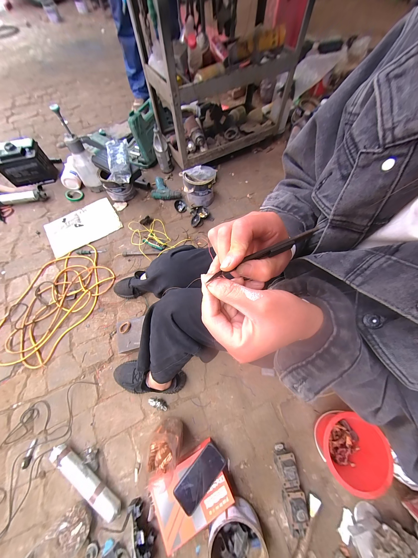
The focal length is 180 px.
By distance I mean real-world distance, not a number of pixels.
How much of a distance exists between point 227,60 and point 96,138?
813mm

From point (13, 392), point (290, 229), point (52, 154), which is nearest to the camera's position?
point (290, 229)

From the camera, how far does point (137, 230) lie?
0.94 m

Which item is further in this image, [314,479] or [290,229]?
[314,479]

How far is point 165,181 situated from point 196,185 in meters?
0.29

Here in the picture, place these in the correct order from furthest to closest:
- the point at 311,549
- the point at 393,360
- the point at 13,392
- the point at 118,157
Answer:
the point at 118,157 > the point at 13,392 > the point at 311,549 > the point at 393,360

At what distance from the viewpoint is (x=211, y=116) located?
43.33 inches

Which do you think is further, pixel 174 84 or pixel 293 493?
pixel 174 84

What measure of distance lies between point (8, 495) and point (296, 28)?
3.10 metres

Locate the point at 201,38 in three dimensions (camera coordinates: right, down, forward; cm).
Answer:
(-3.2, -97.6, 73.4)

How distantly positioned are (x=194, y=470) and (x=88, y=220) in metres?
1.16

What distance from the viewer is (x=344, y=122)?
8.95 inches

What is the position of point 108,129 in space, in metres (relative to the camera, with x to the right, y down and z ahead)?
(-0.636, -0.945, 1.140)

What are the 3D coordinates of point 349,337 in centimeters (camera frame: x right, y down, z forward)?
(13.4, 5.6, 17.2)

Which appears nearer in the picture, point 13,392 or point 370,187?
point 370,187

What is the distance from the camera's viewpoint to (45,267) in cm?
86.4

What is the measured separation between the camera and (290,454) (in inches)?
22.41

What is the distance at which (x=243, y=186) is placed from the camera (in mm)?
1110

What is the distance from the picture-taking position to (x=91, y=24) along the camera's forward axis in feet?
4.15

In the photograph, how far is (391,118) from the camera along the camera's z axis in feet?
0.52

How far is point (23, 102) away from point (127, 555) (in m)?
2.27

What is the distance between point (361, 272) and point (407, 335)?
0.07 m

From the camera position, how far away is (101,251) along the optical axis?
0.91 metres
